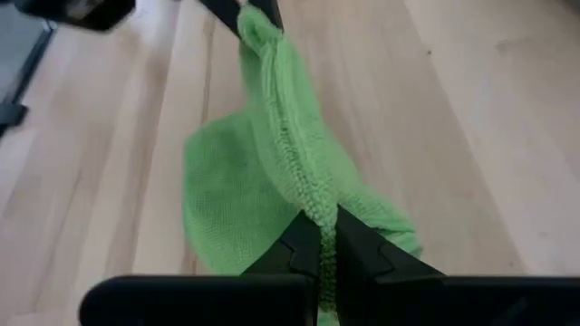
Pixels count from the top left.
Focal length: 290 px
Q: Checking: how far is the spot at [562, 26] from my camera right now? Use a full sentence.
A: The spot at [562, 26] appears at a camera distance of 21.4 centimeters.
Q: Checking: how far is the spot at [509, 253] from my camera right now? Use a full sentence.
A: The spot at [509, 253] appears at a camera distance of 15.5 centimeters.
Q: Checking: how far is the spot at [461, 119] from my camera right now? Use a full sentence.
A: The spot at [461, 119] appears at a camera distance of 19.7 centimeters.
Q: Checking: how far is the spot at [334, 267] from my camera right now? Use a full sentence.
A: The spot at [334, 267] appears at a camera distance of 8.5 centimeters.
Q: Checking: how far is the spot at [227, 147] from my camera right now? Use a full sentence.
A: The spot at [227, 147] appears at a camera distance of 21.7 centimeters.
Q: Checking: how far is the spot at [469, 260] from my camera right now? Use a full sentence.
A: The spot at [469, 260] appears at a camera distance of 15.8 centimeters.
